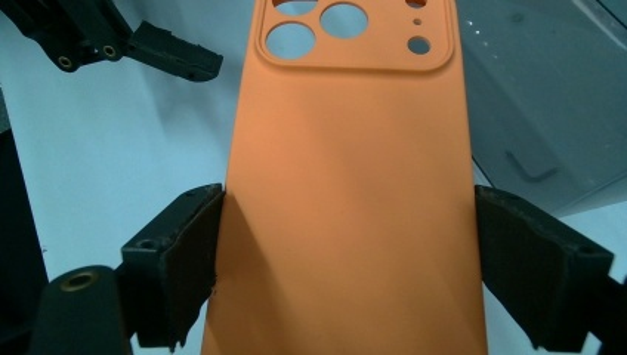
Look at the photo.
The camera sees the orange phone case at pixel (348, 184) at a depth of 8 cm.
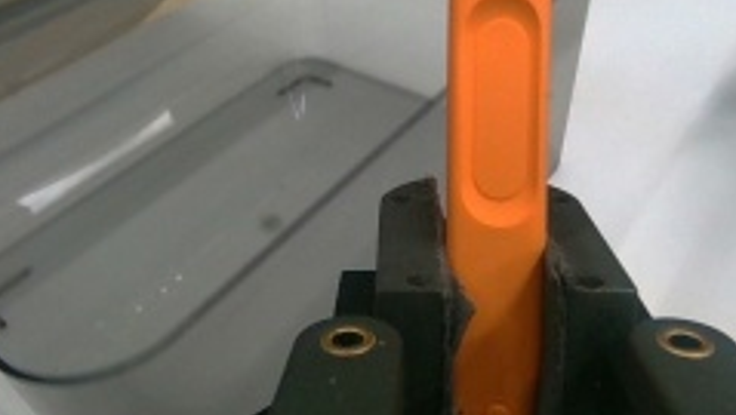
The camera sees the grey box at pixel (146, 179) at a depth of 31 cm.
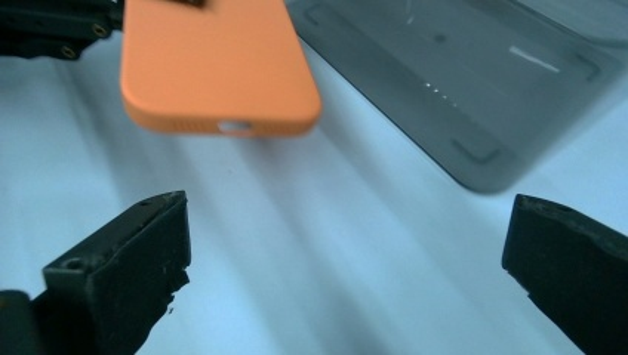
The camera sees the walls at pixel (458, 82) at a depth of 22 cm.
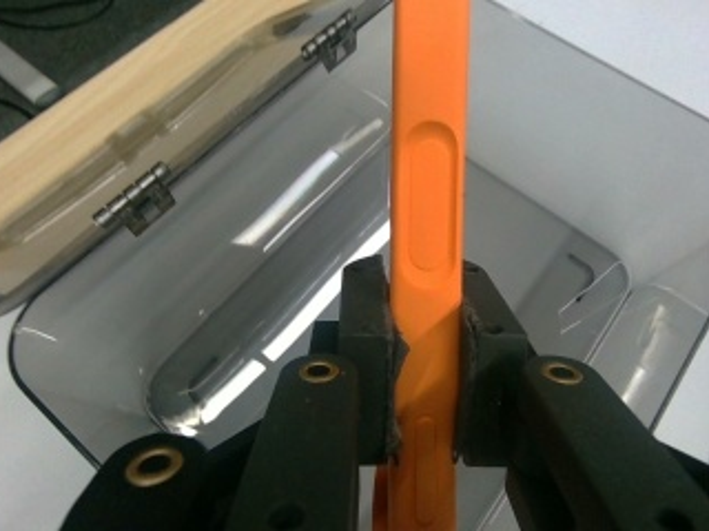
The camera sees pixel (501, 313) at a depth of 8 cm.
